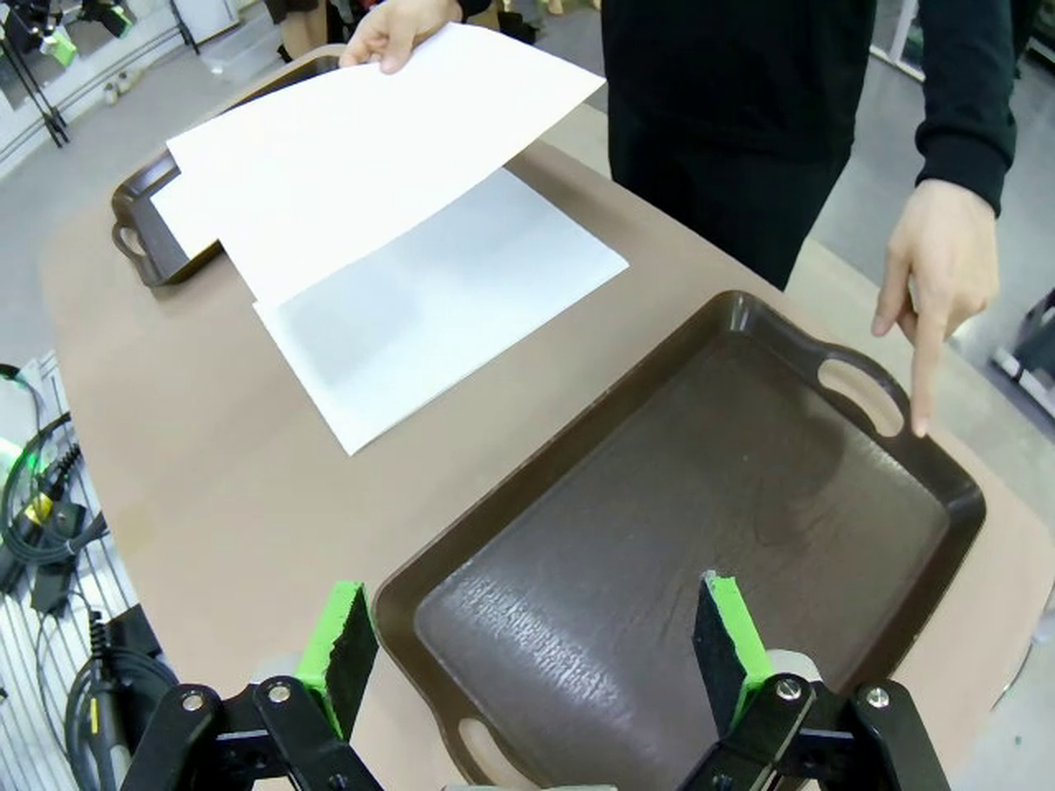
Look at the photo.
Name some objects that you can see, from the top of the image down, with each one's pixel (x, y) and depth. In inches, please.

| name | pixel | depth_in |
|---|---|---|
| brown serving tray | [139, 231] | 24.7 |
| brown serving tray | [554, 615] | 15.0 |

